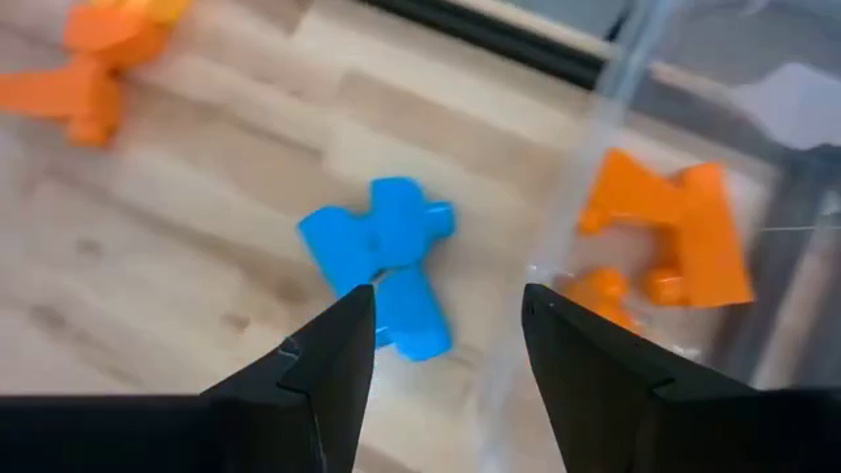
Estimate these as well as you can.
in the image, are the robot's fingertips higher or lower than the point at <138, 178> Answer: lower
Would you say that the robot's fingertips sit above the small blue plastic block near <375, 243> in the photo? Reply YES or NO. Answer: NO
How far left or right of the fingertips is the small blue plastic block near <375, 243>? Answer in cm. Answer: 4.2 cm left
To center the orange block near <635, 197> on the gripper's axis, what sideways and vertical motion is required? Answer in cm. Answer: 13.5 cm right / 2.3 cm down
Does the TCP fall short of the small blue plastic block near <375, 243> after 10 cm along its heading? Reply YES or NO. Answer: YES
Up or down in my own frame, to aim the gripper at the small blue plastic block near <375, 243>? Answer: down
